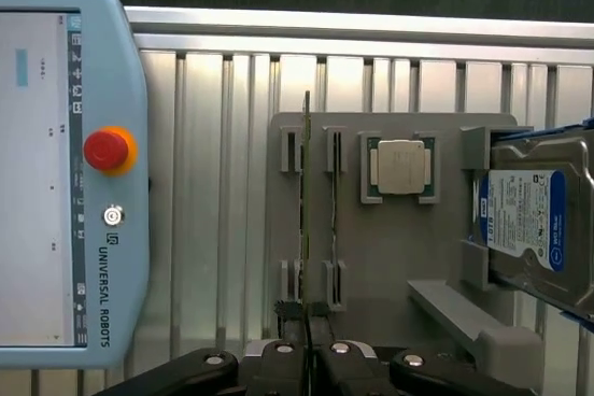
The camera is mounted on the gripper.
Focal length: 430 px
**Question:** How far into the scene is the square silver processor near (401, 158), counting from the camera?
**Answer:** 341mm

**Question:** Teleop here, how wide is the square silver processor near (401, 158) so I can set the jaws?
**Answer:** 39mm

**Question:** In the real world, how wide is the red button?
**Answer:** 30mm

